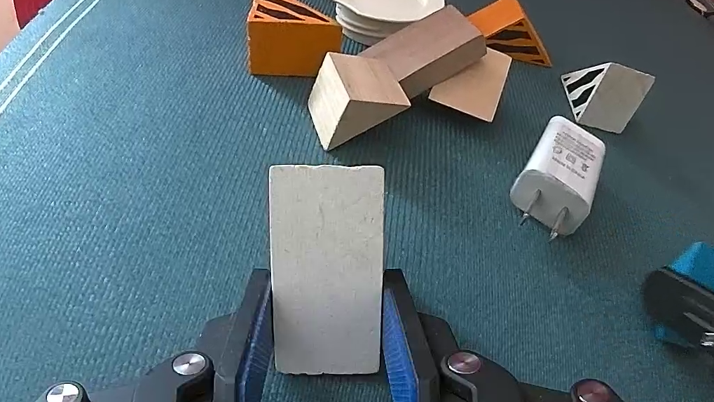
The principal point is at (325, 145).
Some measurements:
The camera defines the axes x forward, y right, z up. What's the position of the white plug-in charger relative to it in inches? (5.6, 3.2, -0.2)
